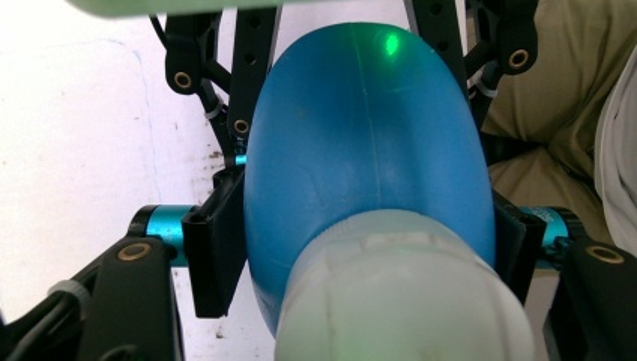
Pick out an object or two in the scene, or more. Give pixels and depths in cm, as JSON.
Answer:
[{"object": "white cap", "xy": [398, 294], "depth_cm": 5.5}, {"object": "bottle", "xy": [361, 151], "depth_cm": 7.7}]

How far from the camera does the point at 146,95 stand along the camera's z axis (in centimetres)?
30.6

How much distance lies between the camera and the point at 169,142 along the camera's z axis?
30.9 centimetres

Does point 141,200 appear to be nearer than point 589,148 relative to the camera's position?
Yes

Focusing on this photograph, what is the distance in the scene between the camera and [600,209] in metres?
0.398

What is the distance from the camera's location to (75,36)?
0.305 metres

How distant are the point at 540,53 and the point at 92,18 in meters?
0.492

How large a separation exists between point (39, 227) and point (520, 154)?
0.616m

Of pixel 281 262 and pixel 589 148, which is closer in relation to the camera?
pixel 281 262

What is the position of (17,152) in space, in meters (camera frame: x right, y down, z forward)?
(-0.292, -0.026, 0.314)

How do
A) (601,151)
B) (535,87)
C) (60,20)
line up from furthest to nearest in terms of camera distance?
(535,87)
(601,151)
(60,20)

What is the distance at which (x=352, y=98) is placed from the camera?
0.080 meters

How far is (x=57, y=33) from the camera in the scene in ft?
1.001

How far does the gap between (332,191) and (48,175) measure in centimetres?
35.7

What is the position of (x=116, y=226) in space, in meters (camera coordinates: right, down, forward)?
(-0.196, 0.046, 0.316)

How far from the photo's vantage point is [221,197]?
0.293 ft

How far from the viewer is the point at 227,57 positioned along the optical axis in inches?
11.83

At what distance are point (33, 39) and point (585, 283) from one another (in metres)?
0.430
